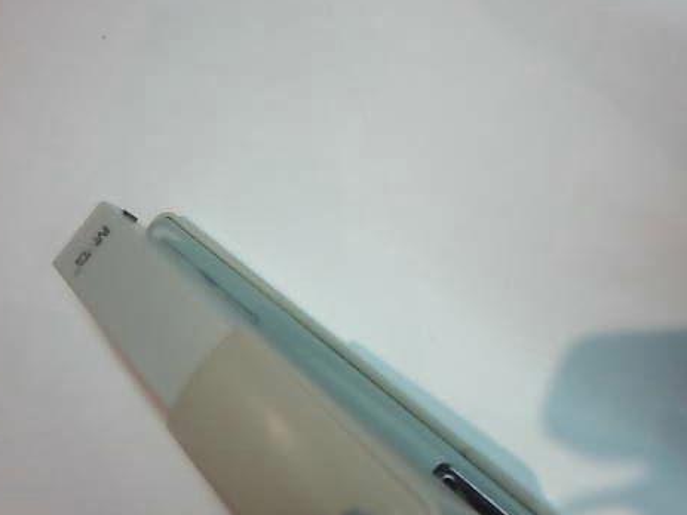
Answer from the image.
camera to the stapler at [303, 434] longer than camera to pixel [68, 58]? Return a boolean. False
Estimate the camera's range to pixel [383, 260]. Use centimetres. Approx. 18.2 cm.
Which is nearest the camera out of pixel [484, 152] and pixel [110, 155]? Pixel [484, 152].
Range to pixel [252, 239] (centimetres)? Approx. 20.6 cm.
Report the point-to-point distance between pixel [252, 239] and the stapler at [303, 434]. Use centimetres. Approx. 10.0 cm.
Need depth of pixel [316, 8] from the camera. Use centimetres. Approx. 23.2 cm.
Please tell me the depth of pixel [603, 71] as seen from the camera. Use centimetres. Approx. 17.4 cm.
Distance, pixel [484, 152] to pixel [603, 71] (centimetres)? Approx. 3.6 cm.
